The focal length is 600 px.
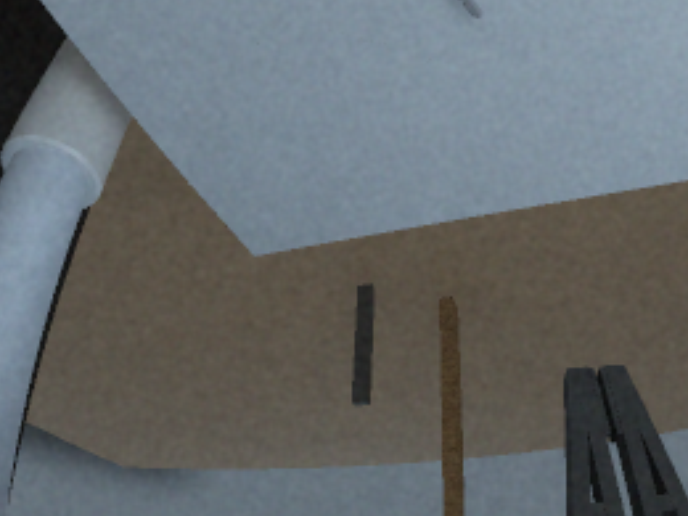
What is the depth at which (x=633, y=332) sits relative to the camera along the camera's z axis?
2615mm

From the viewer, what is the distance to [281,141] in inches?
16.63

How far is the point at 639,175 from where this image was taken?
0.42m

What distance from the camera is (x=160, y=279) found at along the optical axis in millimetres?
2465

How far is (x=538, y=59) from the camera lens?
1.123ft

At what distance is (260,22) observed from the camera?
13.30 inches

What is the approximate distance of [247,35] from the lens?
34.6cm

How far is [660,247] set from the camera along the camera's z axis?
6.682 ft

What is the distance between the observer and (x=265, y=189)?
18.44 inches
